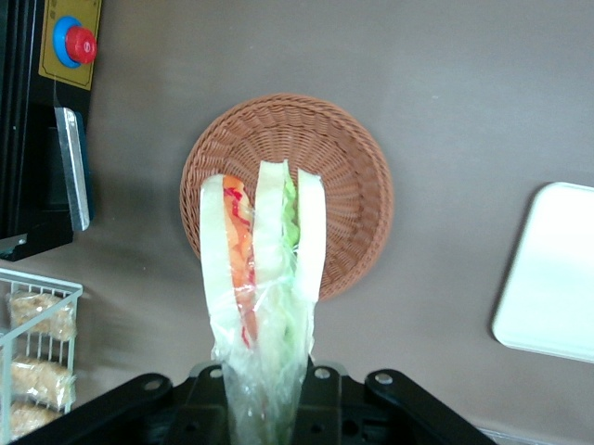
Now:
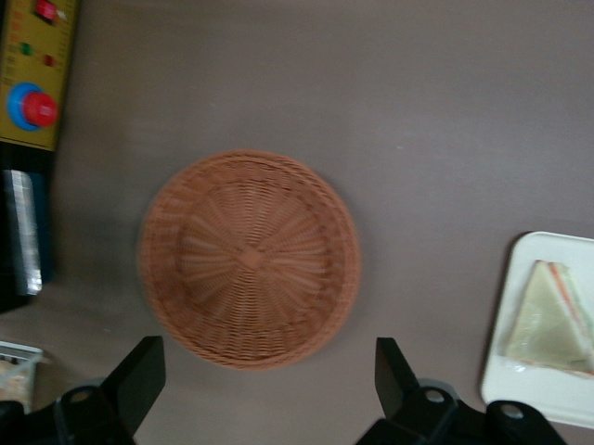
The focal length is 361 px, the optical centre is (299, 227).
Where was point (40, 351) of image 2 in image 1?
[80, 287]
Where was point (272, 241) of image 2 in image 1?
hidden
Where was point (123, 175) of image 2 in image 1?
[160, 117]
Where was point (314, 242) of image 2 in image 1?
[347, 187]
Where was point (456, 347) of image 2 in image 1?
[473, 288]
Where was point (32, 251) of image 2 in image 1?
[81, 189]
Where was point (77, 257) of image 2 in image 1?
[115, 198]
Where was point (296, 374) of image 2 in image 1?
[324, 310]
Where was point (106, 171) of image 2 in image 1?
[142, 113]
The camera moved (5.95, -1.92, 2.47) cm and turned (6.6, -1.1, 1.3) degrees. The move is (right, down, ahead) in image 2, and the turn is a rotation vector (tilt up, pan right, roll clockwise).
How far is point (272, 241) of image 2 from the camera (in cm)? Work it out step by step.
In image 1: hidden, so can't triangulate
Estimated depth ≈ 51.1 cm
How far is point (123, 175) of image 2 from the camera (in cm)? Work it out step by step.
In image 1: (160, 117)
Lens distortion: small
Corrected for the turn = (160, 117) rotated by (-6.6, 1.1, -1.3) degrees = (170, 165)
Parallax in x = 170 - 123 = 47 px
Pixels from centre = 170 - 299 = -129 px
Depth = (focal length * move right - pixels from centre * move ahead) / parallax = (361 * 5.95 - (-129) * 2.47) / 47 = (2147.95 - (-318.63)) / 47 = 2466.58 / 47 = 52.5 cm
